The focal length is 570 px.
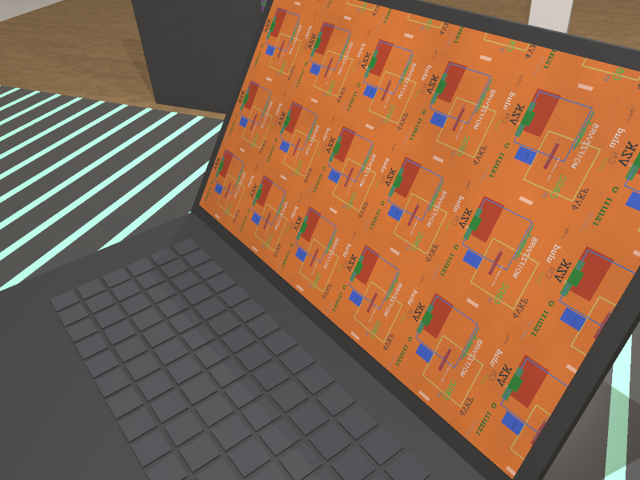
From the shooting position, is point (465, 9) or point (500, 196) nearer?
point (500, 196)

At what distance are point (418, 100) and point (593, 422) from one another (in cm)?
20.5

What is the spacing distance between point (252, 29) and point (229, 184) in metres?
2.047

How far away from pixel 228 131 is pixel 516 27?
0.245 meters

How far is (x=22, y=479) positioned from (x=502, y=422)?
24.4 centimetres

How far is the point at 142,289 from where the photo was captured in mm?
408

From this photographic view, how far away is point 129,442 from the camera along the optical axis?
0.305 m

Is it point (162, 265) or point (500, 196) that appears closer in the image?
point (500, 196)

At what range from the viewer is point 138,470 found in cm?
29.2

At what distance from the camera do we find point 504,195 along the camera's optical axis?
0.285 m

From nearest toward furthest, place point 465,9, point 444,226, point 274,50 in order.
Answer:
point 444,226, point 274,50, point 465,9

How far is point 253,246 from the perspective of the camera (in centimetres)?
42.3

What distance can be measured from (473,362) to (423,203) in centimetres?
9.1

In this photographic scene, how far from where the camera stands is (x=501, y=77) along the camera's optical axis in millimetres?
293

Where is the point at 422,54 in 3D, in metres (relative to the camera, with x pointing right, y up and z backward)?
(0.060, 0.108, -0.331)

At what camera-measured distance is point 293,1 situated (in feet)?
1.378

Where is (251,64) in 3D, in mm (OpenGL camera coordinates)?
(-54, 139, -448)

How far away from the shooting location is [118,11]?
430.5cm

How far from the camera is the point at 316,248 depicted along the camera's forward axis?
375 mm

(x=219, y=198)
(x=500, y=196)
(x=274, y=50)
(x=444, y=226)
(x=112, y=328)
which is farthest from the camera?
(x=219, y=198)

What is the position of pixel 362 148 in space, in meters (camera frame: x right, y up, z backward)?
(0.026, 0.058, -0.356)

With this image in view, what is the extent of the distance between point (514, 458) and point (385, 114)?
20.3cm
